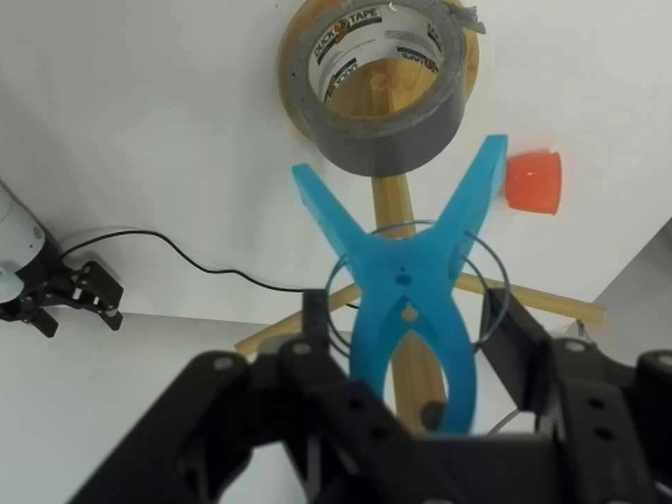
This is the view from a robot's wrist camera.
estimated depth of the spot at pixel (x=579, y=28): 16.4 inches
the spot at pixel (x=86, y=225) depth value: 22.1 inches
camera depth of the spot at pixel (x=270, y=275): 24.9 inches
the spot at pixel (x=195, y=339) distance from the spot at pixel (x=270, y=275): 6.3 inches
